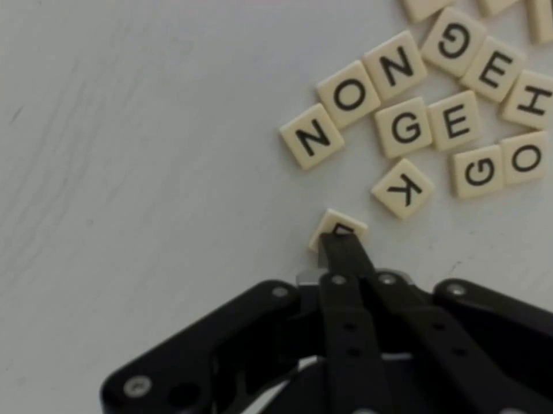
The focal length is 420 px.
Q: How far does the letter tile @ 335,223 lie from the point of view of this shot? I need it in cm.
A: From where the picture was taken, the letter tile @ 335,223 is about 17.4 centimetres away.
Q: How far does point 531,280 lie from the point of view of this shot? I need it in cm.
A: From where the picture was taken, point 531,280 is about 19.0 centimetres away.
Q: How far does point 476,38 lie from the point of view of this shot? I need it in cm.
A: From where the picture was taken, point 476,38 is about 15.6 centimetres away.
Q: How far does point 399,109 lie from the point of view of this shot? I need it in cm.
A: From where the picture was taken, point 399,109 is about 16.1 centimetres away.
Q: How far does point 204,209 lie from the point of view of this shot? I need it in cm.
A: From where the picture was taken, point 204,209 is about 16.9 centimetres away.
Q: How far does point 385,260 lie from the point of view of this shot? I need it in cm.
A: From where the picture was taken, point 385,260 is about 18.1 centimetres away.
